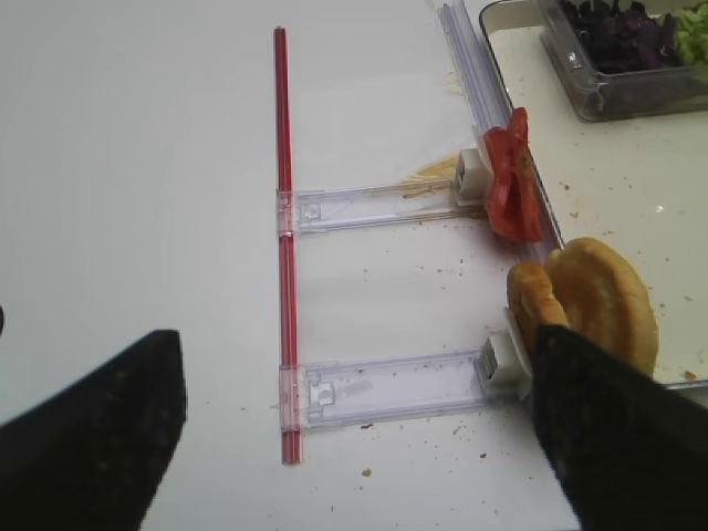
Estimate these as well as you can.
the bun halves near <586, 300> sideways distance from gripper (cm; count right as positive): 12.0
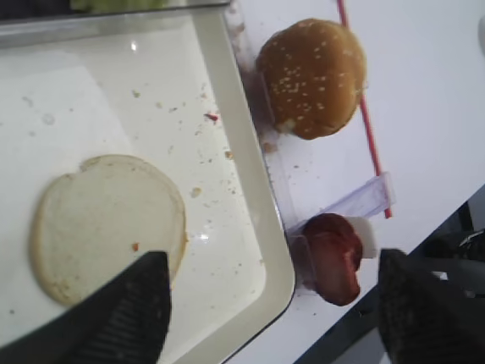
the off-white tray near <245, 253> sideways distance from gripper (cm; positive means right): -2.0
